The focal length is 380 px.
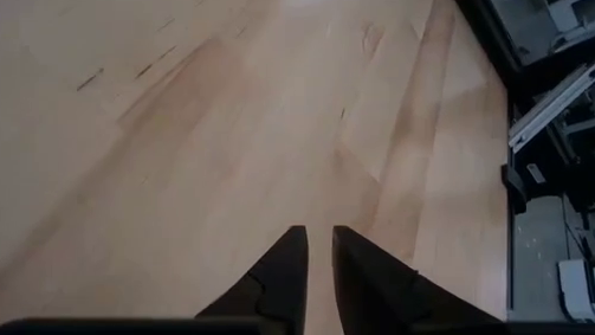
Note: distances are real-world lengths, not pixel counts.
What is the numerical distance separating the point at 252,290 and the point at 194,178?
0.324 ft

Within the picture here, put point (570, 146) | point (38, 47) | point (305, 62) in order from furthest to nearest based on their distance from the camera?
point (570, 146), point (305, 62), point (38, 47)

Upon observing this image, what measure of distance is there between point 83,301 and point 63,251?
0.02 metres

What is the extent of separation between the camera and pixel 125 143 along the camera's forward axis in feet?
0.46

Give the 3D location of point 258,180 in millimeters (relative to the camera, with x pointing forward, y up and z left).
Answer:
(181, -6, 19)

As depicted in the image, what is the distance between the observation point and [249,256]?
16.5cm

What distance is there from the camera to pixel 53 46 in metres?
0.13

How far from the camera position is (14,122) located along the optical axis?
0.12 metres

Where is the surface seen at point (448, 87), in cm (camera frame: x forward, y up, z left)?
(39.2, 8.1, -15.2)

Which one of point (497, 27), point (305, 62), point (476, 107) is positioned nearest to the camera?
point (305, 62)

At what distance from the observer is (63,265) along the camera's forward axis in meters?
0.12

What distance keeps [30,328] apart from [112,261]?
10.1 cm

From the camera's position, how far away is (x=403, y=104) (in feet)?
1.02

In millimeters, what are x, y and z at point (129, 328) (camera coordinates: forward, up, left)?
(33, -14, 15)

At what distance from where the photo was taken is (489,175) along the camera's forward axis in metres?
0.41

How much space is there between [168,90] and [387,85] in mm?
188

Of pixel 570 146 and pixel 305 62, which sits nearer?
pixel 305 62

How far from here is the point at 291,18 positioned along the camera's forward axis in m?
0.23

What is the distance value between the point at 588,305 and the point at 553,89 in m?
3.62

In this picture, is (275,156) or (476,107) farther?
(476,107)

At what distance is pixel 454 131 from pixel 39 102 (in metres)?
0.34

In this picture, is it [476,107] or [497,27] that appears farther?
[497,27]

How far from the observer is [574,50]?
19.45 inches
